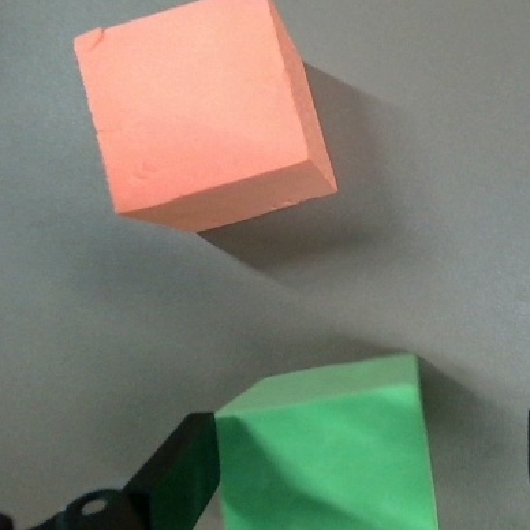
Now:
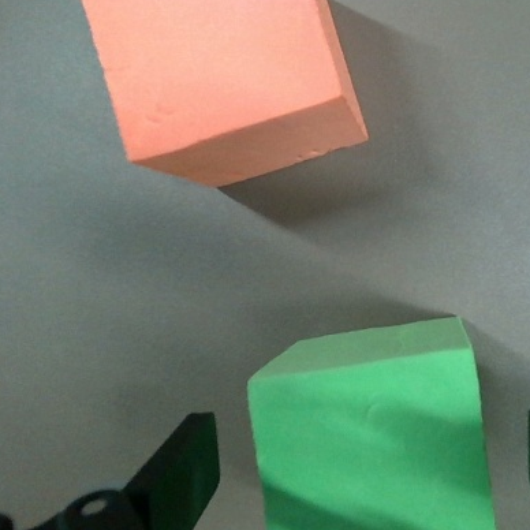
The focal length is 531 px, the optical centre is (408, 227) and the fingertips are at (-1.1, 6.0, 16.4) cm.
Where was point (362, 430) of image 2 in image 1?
[319, 453]
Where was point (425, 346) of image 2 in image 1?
[378, 382]
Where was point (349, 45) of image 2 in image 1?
[322, 106]
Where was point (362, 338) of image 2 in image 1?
[323, 374]
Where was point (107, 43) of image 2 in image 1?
[100, 107]
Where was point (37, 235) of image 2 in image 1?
[25, 273]
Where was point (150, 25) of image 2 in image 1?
[140, 93]
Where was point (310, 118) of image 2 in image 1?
[281, 177]
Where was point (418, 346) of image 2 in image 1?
[372, 382]
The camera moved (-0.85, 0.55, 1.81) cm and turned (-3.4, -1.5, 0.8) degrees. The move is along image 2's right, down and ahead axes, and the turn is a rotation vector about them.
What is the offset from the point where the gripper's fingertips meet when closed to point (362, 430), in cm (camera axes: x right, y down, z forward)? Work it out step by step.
Same point in image 1: (319, 453)
Lens distortion: small
Corrected for the turn = (319, 453) rotated by (3.4, 1.5, -0.8) degrees = (338, 417)
Shift in x = 338 - 362 = -24 px
Pixels from centre = 338 - 408 = -70 px
Depth = (focal length × move right - pixels from centre × move ahead) / shift = (531 × (-0.85) - (-70) × 1.81) / (-24) = (-451.35 - (-126.7)) / (-24) = -324.65 / (-24) = 13.5 cm
Right of the camera = (x - centre x) × depth / focal length = (362 - 408) × 13.5 / 531 = -1.2 cm
Down from the camera = (y - centre y) × depth / focal length = (430 - 227) × 13.5 / 531 = 5.2 cm
From the fingertips = (right, down, depth) - fingertips = (-1.2, 5.2, 13.5) - (-1.1, 6.0, 16.4) = (-0.1, -0.8, -2.9) cm
Between the fingers? maybe
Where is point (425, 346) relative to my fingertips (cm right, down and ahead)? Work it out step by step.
Same point in image 1: (378, 382)
Lens distortion: small
Corrected for the turn = (378, 382) rotated by (3.4, 1.5, -0.8) degrees = (394, 348)
Shift in x = 394 - 425 = -31 px
Pixels from centre = 394 - 408 = -14 px
Depth = (focal length × move right - pixels from centre × move ahead) / shift = (531 × (-0.85) - (-14) × 1.81) / (-31) = (-451.35 - (-25.34)) / (-31) = -426.01 / (-31) = 13.7 cm
Right of the camera = (x - centre x) × depth / focal length = (425 - 408) × 13.7 / 531 = 0.4 cm
Down from the camera = (y - centre y) × depth / focal length = (346 - 227) × 13.7 / 531 = 3.1 cm
From the fingertips = (right, down, depth) - fingertips = (0.4, 3.1, 13.7) - (-1.1, 6.0, 16.4) = (1.5, -2.9, -2.7) cm
Between the fingers? no
